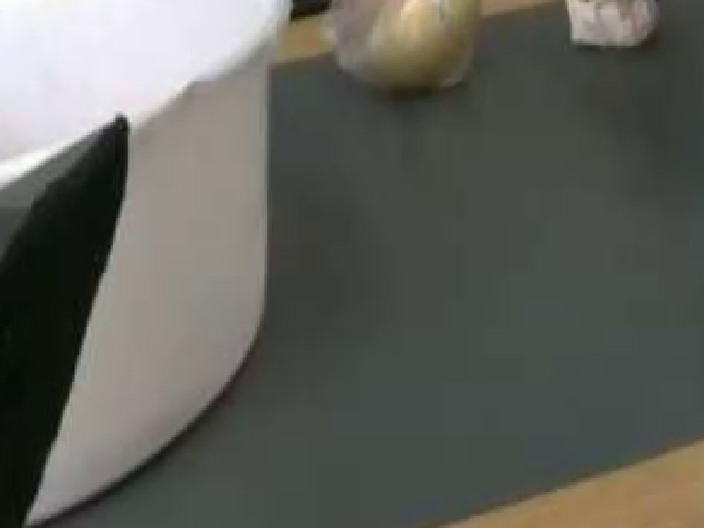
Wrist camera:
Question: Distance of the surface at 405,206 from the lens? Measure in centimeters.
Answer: 39.2 centimeters

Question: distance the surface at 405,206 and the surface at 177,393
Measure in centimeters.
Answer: 15.3 centimeters

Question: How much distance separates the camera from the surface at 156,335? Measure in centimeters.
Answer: 25.7 centimeters

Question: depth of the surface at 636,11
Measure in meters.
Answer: 0.501 meters

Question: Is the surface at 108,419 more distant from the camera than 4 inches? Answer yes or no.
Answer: yes

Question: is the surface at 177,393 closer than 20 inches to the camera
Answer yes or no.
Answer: yes

